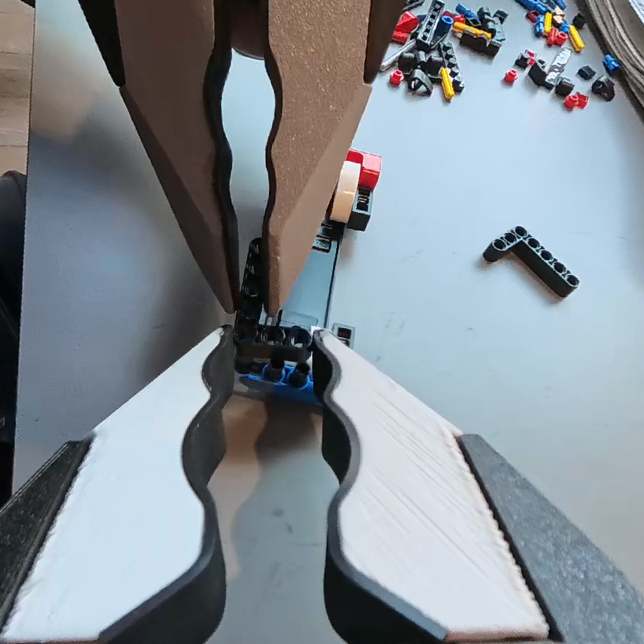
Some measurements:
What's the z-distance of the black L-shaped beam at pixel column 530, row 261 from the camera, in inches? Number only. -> 9.9
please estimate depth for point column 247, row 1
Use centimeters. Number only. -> 16.3
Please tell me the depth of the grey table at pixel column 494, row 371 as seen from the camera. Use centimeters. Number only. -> 21.4
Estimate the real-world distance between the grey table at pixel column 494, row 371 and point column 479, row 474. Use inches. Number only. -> 5.3
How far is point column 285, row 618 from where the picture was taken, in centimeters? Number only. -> 14.2
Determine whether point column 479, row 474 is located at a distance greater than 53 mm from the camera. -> Yes
